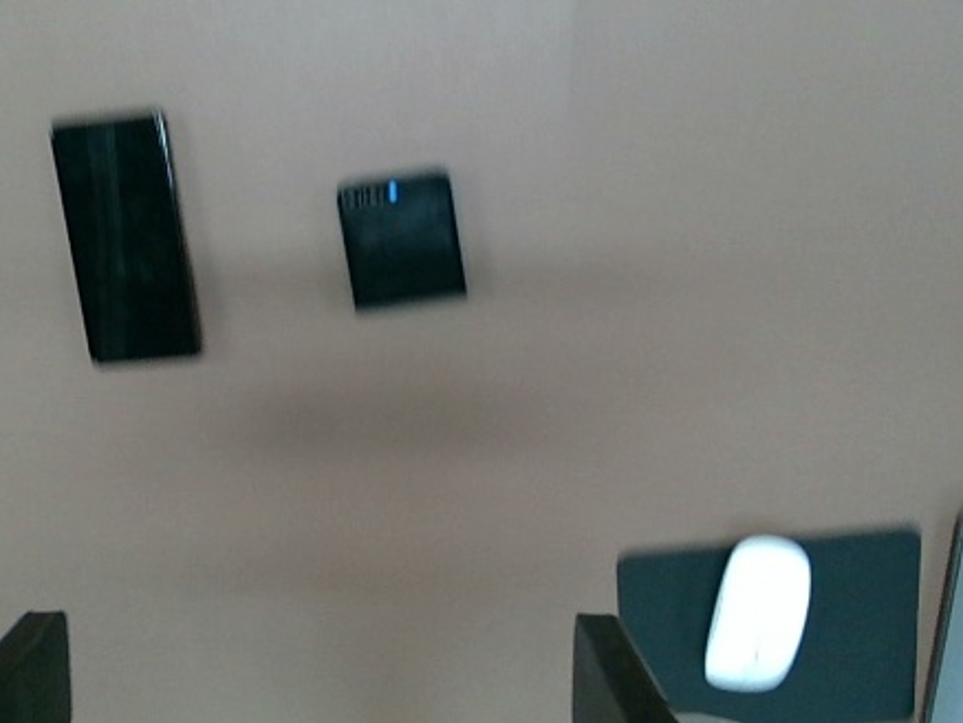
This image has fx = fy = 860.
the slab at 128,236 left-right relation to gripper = left
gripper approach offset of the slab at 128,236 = 37.5 cm
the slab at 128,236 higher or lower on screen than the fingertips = higher
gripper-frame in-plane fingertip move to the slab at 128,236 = left: 14.5 cm, up: 7.6 cm
